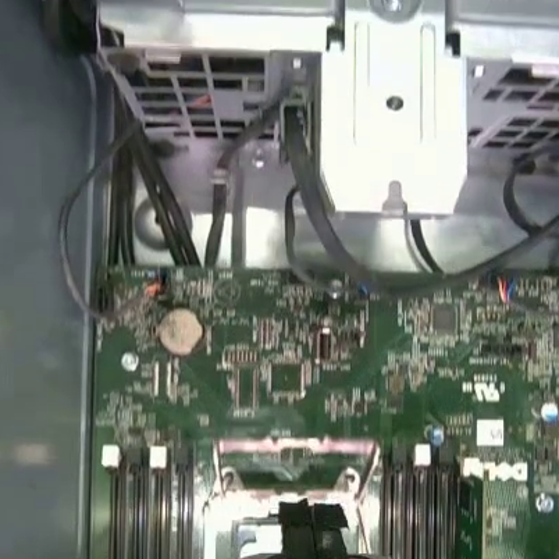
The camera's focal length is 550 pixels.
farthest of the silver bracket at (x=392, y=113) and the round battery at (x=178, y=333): round battery
